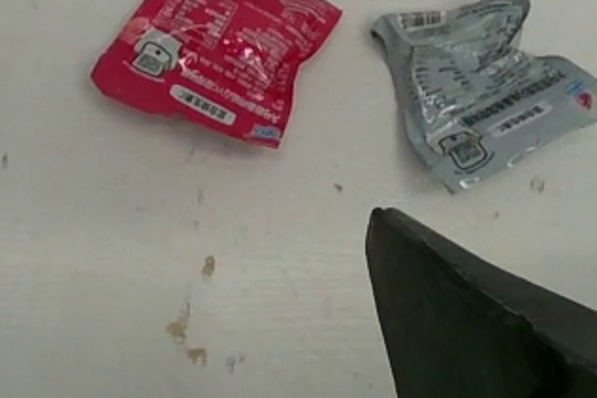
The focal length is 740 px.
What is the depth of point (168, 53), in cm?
33.8
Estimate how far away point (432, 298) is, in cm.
11.1
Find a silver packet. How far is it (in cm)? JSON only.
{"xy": [486, 91], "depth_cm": 34.3}
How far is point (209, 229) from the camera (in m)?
0.33
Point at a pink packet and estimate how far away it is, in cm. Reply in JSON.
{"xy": [215, 36], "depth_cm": 34.1}
